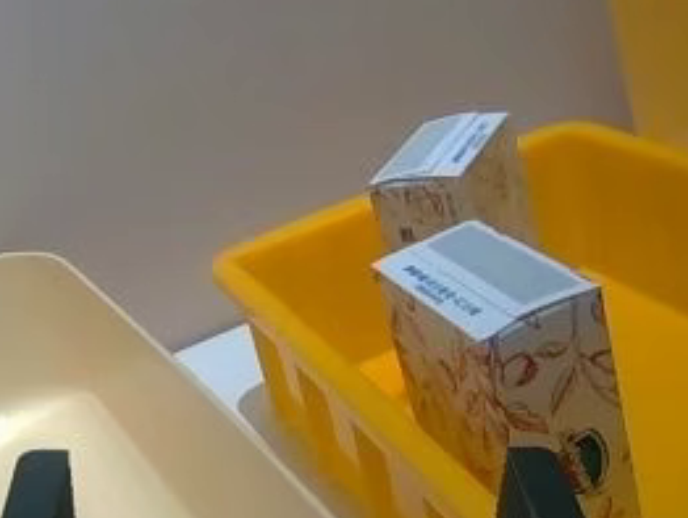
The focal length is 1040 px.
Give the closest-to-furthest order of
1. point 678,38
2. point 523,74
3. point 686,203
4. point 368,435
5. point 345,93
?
point 368,435
point 686,203
point 678,38
point 345,93
point 523,74

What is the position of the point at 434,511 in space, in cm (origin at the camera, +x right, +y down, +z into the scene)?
(2.3, 6.6, 27.3)

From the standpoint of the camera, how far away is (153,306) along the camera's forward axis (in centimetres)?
50.0

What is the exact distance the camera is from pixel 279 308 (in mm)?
363

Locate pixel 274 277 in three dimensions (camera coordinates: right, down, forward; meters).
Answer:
(-0.029, 0.008, 0.420)

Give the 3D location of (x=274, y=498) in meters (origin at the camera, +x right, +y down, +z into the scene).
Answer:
(-0.018, 0.062, 0.267)

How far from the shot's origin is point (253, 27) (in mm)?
480

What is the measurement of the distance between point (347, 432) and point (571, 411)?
0.087 meters

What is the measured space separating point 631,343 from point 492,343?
18.0 cm

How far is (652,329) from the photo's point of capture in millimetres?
419

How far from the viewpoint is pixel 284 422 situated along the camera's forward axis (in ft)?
1.380

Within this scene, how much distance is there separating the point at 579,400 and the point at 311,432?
0.132 m

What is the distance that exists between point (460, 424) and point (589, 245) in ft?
0.681

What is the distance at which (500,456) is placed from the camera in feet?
0.884

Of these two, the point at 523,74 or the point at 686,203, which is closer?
the point at 686,203

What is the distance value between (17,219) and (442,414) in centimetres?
24.6

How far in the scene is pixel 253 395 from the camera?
0.458 meters

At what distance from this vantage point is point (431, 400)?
11.75 inches

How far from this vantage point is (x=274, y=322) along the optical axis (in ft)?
1.169

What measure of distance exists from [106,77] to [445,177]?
0.605 ft

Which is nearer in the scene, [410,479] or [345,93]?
[410,479]

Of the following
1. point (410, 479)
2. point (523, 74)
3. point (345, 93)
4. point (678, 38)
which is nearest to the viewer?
point (410, 479)
